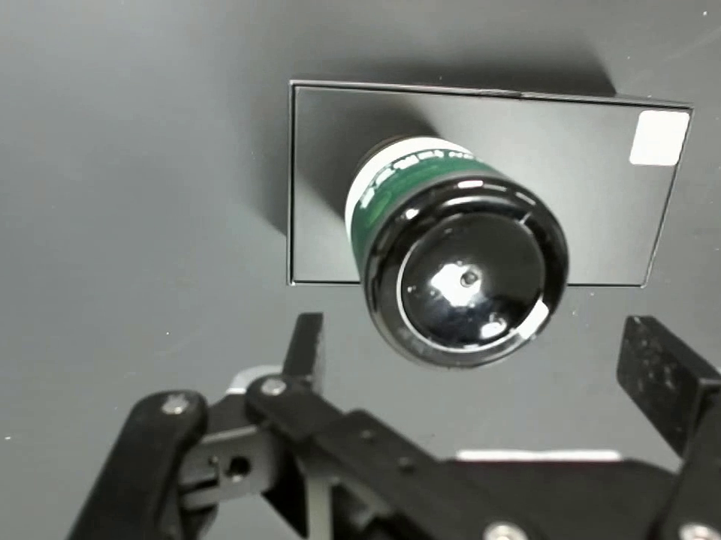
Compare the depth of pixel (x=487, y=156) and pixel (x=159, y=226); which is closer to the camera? pixel (x=487, y=156)
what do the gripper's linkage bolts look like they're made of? metal
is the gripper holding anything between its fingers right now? no, it's empty
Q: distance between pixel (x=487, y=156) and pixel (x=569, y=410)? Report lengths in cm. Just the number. 25.2
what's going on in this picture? a robot gripper is open near a container with a shiny black top and a green and white side, which stands on a dark rectangular box on a grey surface.
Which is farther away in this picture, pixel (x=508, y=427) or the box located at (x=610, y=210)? pixel (x=508, y=427)
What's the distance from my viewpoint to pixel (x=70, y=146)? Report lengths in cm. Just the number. 32.5
